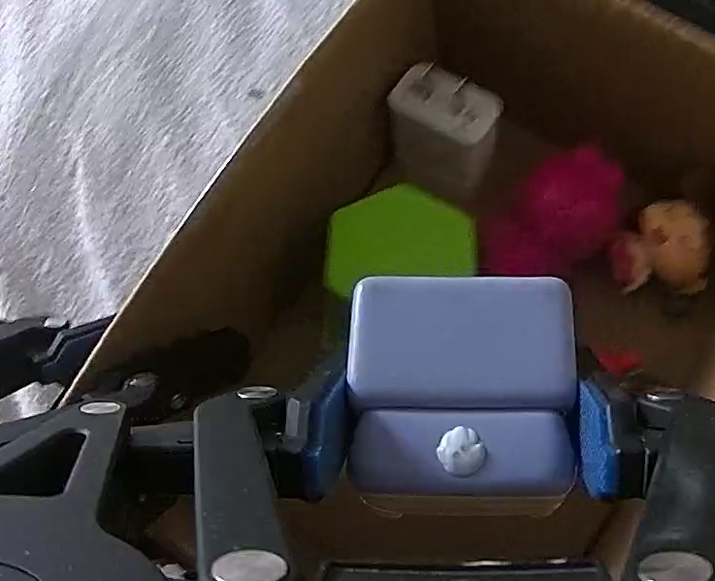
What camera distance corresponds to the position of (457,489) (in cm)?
11.1

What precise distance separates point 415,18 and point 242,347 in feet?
0.42

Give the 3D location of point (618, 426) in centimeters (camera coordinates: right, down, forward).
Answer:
(3.6, 2.0, 9.6)

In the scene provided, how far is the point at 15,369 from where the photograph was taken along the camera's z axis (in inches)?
7.61

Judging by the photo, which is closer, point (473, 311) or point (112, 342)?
point (473, 311)

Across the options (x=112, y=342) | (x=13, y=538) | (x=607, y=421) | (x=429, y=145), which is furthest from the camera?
(x=429, y=145)

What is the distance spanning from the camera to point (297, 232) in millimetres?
247

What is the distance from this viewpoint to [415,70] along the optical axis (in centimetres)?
24.7

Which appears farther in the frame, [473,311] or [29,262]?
[29,262]

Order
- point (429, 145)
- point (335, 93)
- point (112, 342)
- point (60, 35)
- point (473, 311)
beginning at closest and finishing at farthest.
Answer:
point (473, 311) → point (112, 342) → point (335, 93) → point (429, 145) → point (60, 35)

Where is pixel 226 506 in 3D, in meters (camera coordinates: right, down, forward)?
(-0.014, 0.023, 0.073)

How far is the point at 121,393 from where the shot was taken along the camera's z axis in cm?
18.5

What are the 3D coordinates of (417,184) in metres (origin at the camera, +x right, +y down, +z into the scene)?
(0.023, -0.041, 0.275)

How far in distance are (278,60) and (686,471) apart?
29.2 centimetres

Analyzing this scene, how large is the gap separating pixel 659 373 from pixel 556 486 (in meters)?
0.16

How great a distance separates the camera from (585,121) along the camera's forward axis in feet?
0.84

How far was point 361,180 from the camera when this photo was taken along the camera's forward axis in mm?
266

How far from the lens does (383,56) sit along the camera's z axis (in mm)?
236

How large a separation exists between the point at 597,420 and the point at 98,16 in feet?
1.13

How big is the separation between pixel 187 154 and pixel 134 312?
0.462 feet

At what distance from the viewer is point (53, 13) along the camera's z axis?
356 mm

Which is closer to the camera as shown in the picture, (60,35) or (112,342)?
(112,342)

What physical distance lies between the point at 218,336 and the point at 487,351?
0.12 meters
